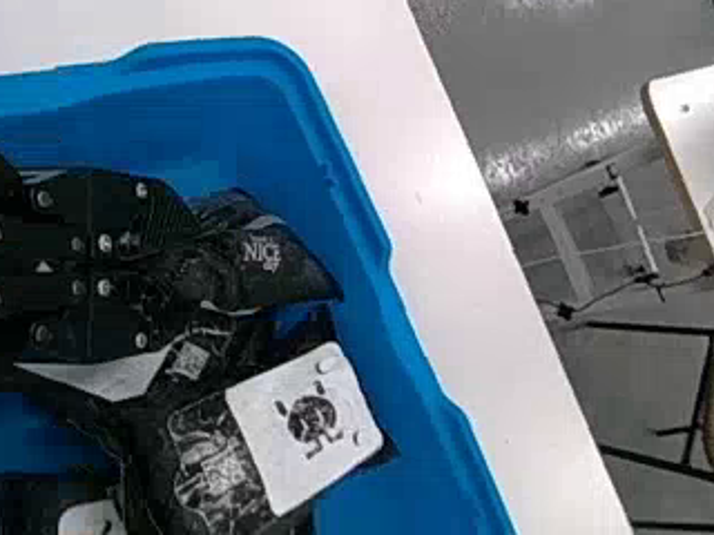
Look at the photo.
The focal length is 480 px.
### Which is more close to camera, the point at 170,471 or the point at 309,39?
That's the point at 170,471.

### Give me the depth of the point at 371,81. (Unit: cm) Roughly is fine.
Its depth is about 36 cm.

### Please tell me the depth of the point at 454,388 as seen from the camera. (Unit: cm) Roughly is fine.
Close to 35 cm.

### Along the viewing direction, how far away is the point at 469,61, in cm? Roughly is fine.
Roughly 169 cm from the viewpoint.

### Can you tell how far the point at 101,511 is from the camera, in cm? Roughly is fine.
Maybe 19 cm.

